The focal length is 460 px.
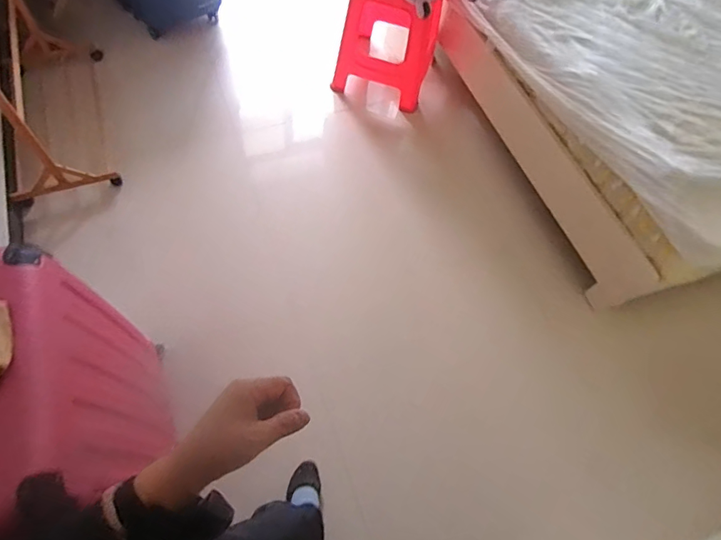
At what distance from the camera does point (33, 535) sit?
580mm

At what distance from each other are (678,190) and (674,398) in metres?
1.21

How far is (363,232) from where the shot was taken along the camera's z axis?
2.53m

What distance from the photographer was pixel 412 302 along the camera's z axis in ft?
8.04

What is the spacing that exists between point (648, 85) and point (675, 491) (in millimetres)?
1320

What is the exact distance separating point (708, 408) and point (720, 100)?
1.21m

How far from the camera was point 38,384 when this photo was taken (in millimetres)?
658

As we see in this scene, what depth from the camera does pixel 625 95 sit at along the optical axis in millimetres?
1421

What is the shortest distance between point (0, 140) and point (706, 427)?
276.3 centimetres

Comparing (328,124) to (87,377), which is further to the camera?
(328,124)

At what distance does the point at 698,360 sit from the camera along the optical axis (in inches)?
86.60

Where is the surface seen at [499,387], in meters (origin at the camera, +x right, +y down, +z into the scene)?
(0.646, 0.556, 2.182)

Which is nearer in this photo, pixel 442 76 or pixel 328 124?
pixel 442 76

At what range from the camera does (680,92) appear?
143.4cm

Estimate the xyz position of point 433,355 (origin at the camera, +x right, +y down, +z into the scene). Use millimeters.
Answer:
(357, 430, 2295)

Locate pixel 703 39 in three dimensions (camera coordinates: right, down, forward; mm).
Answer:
(1135, -767, 1574)

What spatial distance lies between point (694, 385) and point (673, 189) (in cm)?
127.4

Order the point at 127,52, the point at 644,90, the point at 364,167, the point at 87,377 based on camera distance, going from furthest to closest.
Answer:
1. the point at 364,167
2. the point at 127,52
3. the point at 644,90
4. the point at 87,377

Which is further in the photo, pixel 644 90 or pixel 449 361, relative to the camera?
pixel 449 361

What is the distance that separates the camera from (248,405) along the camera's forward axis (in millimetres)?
399

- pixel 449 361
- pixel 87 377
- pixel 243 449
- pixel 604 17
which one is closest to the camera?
pixel 243 449

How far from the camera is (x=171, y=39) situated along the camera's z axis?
76.19 inches

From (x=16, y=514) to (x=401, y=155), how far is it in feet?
7.03
